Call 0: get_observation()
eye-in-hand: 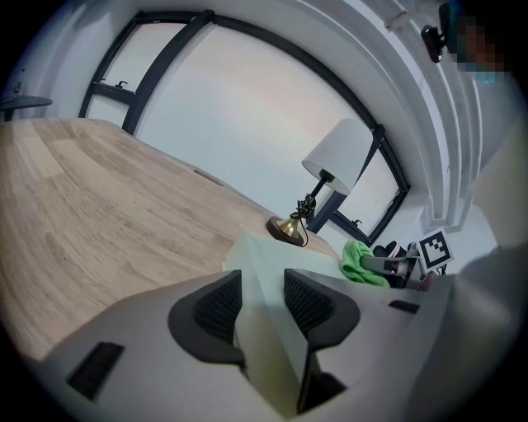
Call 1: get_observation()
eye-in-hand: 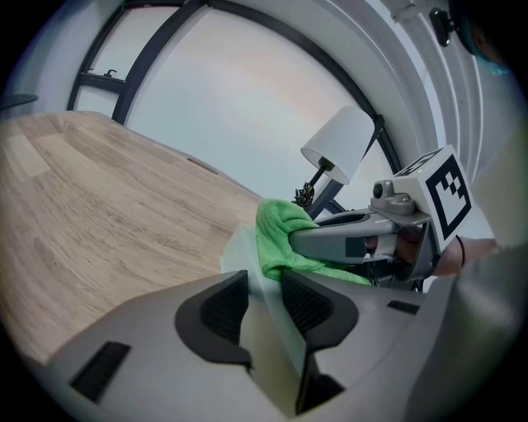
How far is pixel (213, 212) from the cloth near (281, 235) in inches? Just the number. 6.0
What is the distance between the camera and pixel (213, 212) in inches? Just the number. 9.0
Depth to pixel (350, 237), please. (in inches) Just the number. 3.6
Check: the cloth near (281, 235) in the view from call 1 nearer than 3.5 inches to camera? no
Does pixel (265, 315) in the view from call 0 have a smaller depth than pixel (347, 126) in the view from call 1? yes
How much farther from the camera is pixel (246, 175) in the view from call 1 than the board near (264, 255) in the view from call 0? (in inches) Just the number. 27.0
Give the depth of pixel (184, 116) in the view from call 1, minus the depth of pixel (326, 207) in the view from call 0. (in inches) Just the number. -13.6
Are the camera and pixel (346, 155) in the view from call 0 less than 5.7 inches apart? no
